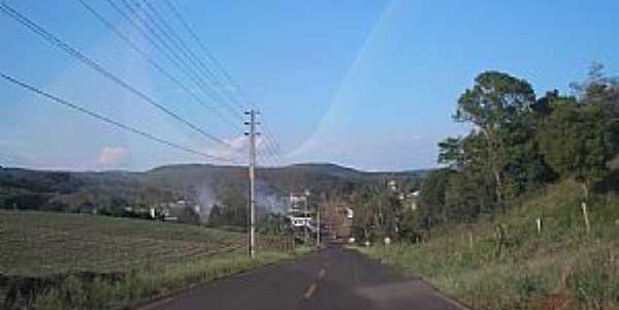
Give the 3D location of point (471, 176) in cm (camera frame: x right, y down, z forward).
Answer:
(1563, 203, 7706)

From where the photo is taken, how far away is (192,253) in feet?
207

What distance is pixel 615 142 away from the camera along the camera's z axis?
55469 millimetres

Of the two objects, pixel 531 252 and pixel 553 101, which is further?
pixel 553 101

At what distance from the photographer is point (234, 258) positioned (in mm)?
53094

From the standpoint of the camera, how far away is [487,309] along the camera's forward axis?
17.2 metres

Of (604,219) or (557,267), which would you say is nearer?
(557,267)

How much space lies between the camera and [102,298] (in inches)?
790

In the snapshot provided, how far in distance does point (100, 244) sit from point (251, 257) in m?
12.3

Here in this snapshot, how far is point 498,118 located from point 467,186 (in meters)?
9.73

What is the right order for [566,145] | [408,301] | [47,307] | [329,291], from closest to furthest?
[47,307] < [408,301] < [329,291] < [566,145]

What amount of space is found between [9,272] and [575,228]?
24.4 m

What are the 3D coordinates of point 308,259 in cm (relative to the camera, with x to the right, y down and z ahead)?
(-4, 863, 6606)

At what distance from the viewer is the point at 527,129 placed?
7138 cm

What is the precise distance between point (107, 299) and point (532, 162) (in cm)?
5603

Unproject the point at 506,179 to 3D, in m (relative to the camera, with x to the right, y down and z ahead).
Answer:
(17.94, 2.21, 73.12)

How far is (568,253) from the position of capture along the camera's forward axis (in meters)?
25.2

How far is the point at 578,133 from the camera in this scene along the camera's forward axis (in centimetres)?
5066

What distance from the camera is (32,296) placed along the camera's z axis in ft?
61.1

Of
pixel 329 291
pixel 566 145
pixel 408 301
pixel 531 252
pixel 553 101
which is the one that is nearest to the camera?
pixel 408 301

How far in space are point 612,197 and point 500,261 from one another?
21.6 metres

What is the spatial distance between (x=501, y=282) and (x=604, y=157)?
35200mm

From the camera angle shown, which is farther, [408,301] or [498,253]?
[498,253]
